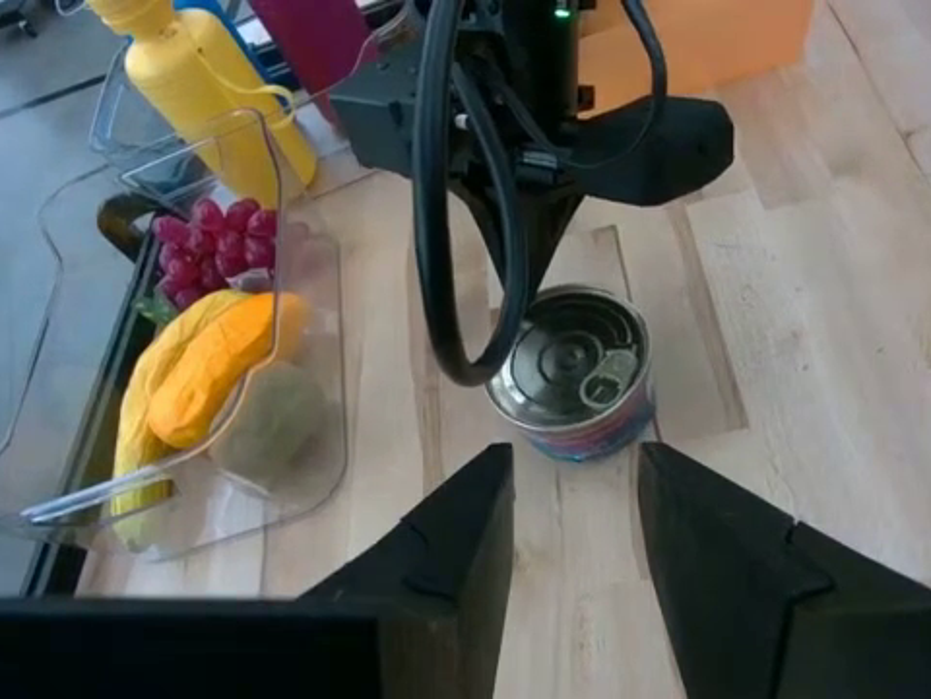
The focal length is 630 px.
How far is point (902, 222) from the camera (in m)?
0.34
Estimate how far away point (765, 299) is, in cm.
34.4
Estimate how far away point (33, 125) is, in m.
2.99
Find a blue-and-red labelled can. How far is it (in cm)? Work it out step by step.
Location: (569, 389)
Opposite edges: (541, 451), (625, 301)
Apparent span = √((625 - 541)² + (451 - 301)²) = 172 px
Physical span ≈ 8.3 cm
Distance = focal length · physical span / apparent span = 630 · 8.3 / 172 = 30.4 cm
